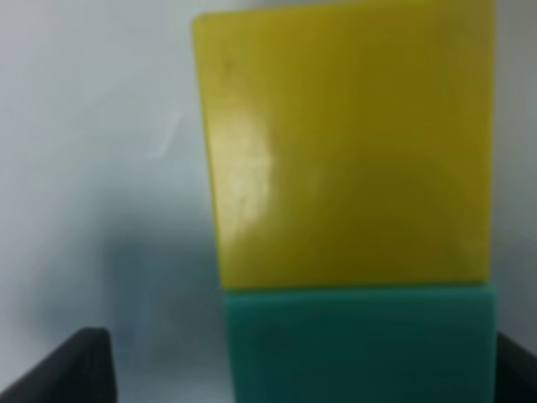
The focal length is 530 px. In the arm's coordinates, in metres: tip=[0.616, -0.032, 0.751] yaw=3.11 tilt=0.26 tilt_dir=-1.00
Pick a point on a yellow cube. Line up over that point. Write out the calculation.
Yellow cube: pixel (342, 151)
Where the gripper would land: (272, 352)
Error right in the image: about 0.015 m
Error up in the image: about 0.046 m
Image right, in the arm's axes = (cos(yaw), sin(yaw)) = (cos(3.11), sin(3.11)) = (-1.000, 0.032)
Image up, in the arm's axes = (-sin(yaw), cos(yaw)) = (-0.032, -1.000)
Move = error right * image right + error up * image up = 0.015 * (-1.000, 0.032) + 0.046 * (-0.032, -1.000) = (-0.016, -0.046) m
New position = tip + move = (0.616, -0.032) + (-0.016, -0.046) = (0.600, -0.078) m
Distance to move = sqrt((-0.016)^2 + (-0.046)^2) = 0.049 m
Lined up already (within 0.02 m)? 0.049 >= 0.02, so no
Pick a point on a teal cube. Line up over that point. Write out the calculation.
Teal cube: pixel (360, 359)
Where the gripper would land: (272, 352)
Error right in the image: about 0.018 m
Error up in the image: about 0.012 m
Image right, in the arm's axes = (cos(yaw), sin(yaw)) = (cos(3.11), sin(3.11)) = (-1.000, 0.032)
Image up, in the arm's axes = (-sin(yaw), cos(yaw)) = (-0.032, -1.000)
Move = error right * image right + error up * image up = 0.018 * (-1.000, 0.032) + 0.012 * (-0.032, -1.000) = (-0.018, -0.011) m
New position = tip + move = (0.616, -0.032) + (-0.018, -0.011) = (0.598, -0.043) m
Distance to move = sqrt((-0.018)^2 + (-0.011)^2) = 0.021 m
Lined up already (within 0.02 m)? 0.021 >= 0.02, so no
